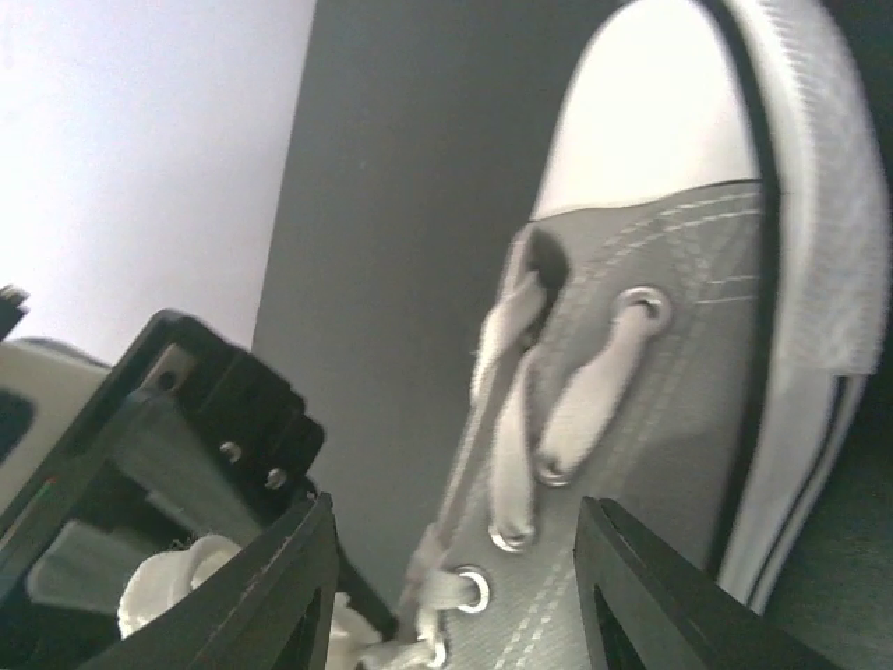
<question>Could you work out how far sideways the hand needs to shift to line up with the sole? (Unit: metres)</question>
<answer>right: 0.067 meters</answer>
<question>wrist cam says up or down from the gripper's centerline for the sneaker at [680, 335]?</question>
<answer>up</answer>
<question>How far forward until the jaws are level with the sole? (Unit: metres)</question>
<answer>around 0.018 meters</answer>
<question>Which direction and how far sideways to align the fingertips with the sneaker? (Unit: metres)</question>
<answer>right: 0.039 meters</answer>
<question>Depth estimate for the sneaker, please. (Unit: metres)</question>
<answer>around 0.096 meters</answer>
